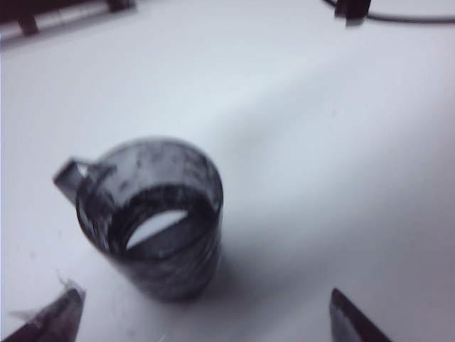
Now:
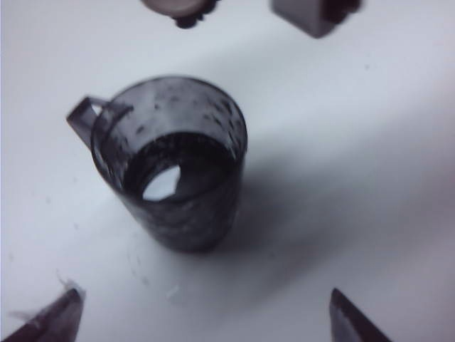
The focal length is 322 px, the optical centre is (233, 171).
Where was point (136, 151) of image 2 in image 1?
[119, 205]
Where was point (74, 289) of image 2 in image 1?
on the gripper
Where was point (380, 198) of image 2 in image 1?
[355, 236]
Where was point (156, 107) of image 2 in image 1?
[139, 164]
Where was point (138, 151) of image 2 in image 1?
[122, 204]
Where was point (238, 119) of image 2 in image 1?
[214, 174]
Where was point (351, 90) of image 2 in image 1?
[321, 135]
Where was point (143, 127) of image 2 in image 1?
[126, 183]
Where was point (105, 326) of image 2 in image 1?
out of view
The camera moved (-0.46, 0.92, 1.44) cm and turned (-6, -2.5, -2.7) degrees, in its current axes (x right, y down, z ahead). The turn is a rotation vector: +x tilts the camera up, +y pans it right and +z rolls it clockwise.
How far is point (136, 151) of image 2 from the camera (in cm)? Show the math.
Same point in image 1: (119, 205)
Lens distortion: small
Without the rotation = (119, 205) rotated by (6, 2.5, 2.7) degrees = (134, 166)
Disparity in y = 166 - 151 = 15 px
Pixels from centre = 166 - 171 = -5 px
Depth = (focal length × move down - pixels from centre × move ahead) / disparity = (322 × 0.92 - (-5) × 1.44) / 15 = (296.24 - (-7.2)) / 15 = 303.44 / 15 = 20.2 cm
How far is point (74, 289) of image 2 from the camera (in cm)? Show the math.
Same point in image 1: it moves with the camera, so can't triangulate
Depth by eye ≈ 21.6 cm
